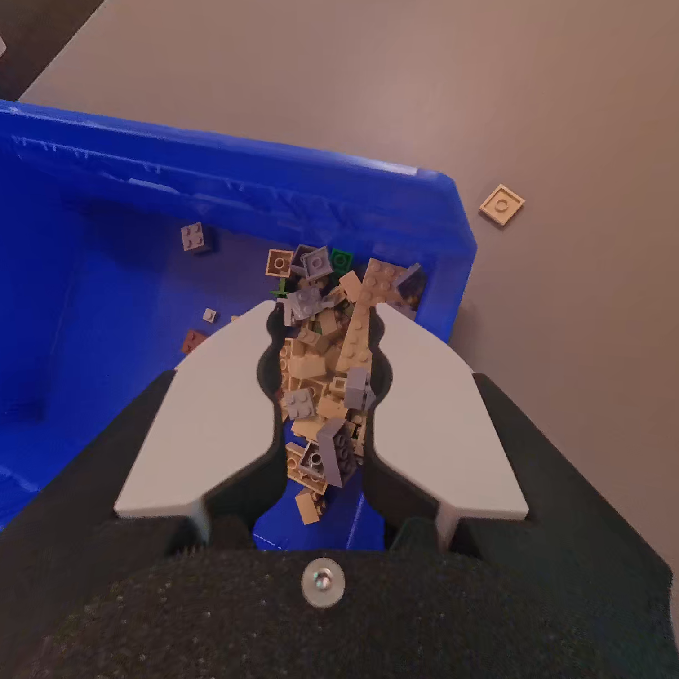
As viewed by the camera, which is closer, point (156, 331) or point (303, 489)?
point (303, 489)

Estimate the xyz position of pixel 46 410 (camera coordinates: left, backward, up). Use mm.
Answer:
(233, -281, -55)

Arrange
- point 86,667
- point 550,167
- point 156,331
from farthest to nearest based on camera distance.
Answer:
point 156,331, point 550,167, point 86,667

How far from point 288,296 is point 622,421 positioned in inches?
7.12

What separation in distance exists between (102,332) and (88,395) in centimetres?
4.9

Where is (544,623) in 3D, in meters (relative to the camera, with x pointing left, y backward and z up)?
(-0.026, -0.047, -0.036)

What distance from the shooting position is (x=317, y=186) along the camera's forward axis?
13.5 centimetres

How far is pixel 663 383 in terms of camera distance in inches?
6.99

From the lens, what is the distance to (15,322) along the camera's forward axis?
252mm

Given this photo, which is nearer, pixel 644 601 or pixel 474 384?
pixel 644 601

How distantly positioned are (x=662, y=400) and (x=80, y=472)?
23.0 cm

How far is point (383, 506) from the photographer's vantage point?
0.07 m

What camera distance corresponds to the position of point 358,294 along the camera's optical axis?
19.9 cm

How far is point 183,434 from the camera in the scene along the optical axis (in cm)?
7.4

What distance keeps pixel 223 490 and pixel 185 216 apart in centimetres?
22.2

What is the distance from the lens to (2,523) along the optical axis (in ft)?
0.62

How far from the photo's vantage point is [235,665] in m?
0.04

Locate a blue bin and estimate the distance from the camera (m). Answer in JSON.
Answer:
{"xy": [38, 275], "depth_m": 0.256}
